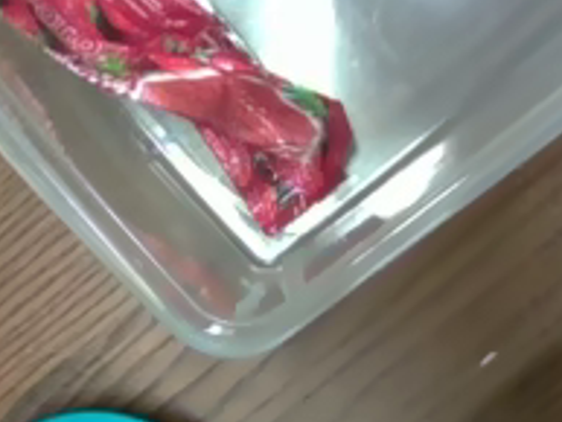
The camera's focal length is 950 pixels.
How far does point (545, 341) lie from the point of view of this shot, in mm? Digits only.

317

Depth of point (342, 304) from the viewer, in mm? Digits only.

321

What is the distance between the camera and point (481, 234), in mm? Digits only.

317

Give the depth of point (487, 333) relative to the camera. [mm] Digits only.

318

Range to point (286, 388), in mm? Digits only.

324

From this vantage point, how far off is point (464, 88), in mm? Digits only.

315

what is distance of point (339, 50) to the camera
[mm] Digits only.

316

